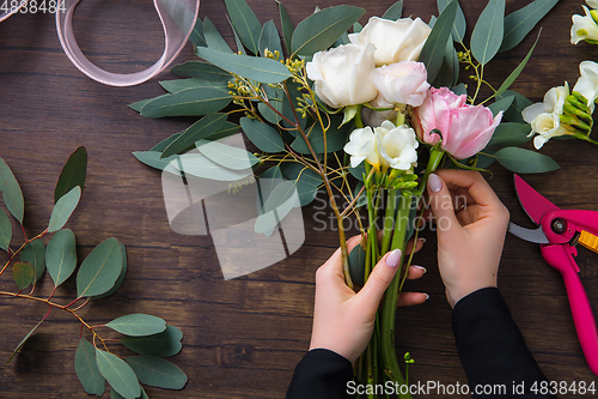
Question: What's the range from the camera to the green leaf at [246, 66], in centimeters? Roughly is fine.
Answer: 39 centimeters

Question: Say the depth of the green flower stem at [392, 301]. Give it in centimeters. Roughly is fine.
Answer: 44 centimeters

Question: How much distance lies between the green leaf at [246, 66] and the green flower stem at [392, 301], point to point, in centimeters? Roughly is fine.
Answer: 28 centimeters

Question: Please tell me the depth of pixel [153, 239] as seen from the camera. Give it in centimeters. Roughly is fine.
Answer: 50 centimeters

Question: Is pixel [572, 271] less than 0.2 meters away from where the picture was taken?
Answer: no

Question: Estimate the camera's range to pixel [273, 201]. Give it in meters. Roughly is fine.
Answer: 0.46 meters

